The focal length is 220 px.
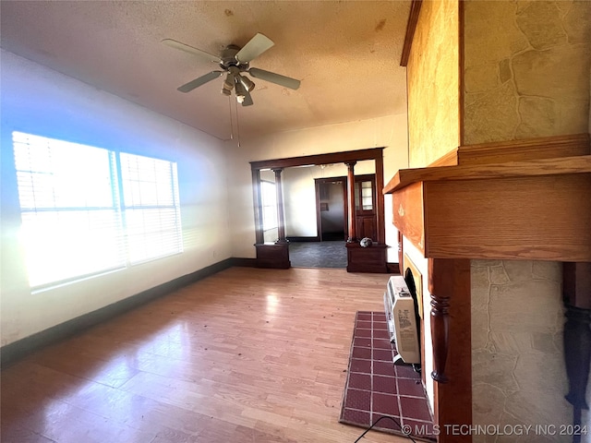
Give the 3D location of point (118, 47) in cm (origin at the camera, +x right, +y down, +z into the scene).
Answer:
(-156, -154, 194)

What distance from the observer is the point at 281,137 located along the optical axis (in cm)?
436

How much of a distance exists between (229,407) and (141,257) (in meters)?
2.52

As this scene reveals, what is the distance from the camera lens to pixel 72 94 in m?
2.38

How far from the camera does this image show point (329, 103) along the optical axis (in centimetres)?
320

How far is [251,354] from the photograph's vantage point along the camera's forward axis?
1.86 meters

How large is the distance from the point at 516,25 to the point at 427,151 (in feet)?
2.05

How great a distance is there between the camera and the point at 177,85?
101 inches

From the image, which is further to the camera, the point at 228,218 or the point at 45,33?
the point at 228,218

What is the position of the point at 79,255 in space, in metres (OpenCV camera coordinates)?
(-2.36, 0.37, 2.41)

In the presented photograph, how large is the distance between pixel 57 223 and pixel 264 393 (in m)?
2.62

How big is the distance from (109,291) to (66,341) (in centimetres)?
59

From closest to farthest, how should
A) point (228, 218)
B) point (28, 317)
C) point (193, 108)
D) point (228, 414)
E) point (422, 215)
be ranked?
point (422, 215)
point (228, 414)
point (28, 317)
point (193, 108)
point (228, 218)

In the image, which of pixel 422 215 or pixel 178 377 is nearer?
pixel 422 215

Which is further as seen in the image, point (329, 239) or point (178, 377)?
point (329, 239)

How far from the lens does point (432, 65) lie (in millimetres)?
1180

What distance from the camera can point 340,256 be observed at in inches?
212

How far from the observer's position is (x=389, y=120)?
3768 millimetres

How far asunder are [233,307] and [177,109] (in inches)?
115

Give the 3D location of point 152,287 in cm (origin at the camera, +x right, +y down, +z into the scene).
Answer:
(-206, 95, 318)

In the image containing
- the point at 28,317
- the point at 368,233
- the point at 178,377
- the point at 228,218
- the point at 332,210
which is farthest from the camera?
the point at 332,210

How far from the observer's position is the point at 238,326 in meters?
2.33

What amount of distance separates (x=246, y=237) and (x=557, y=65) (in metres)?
4.57
